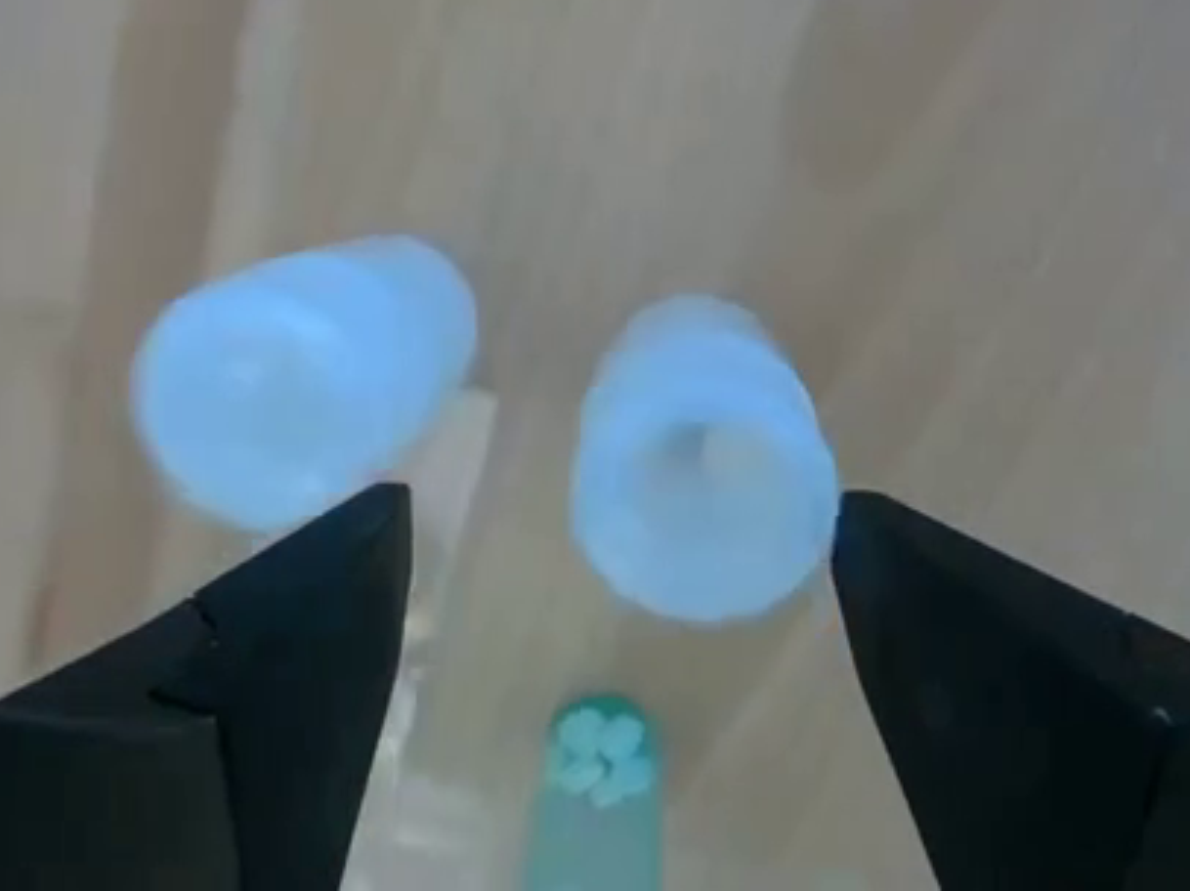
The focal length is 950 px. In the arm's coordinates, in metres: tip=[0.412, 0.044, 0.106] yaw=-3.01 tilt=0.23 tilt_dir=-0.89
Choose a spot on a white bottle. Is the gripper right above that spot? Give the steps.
White bottle: at (303, 361)
Spot straight below the gripper: (631, 526)
Offset right in the picture ≈ -0.040 m
Offset up in the picture ≈ 0.019 m
Picture right, in the arm's axes = (cos(yaw), sin(yaw)) = (cos(-3.01), sin(-3.01)) = (-0.991, -0.131)
Picture up, in the arm's axes = (-sin(yaw), cos(yaw)) = (0.131, -0.991)
Move = offset right * picture right + offset up * picture up = -0.040 * (-0.991, -0.131) + 0.019 * (0.131, -0.991) = (0.042, -0.014) m
New position = tip + move = (0.412, 0.044) + (0.042, -0.014) = (0.454, 0.030) m
Length of the move = sqrt(0.042^2 + (-0.014)^2) = 0.044 m
Lined up (within 0.02 m)? 0.044 >= 0.02, so no
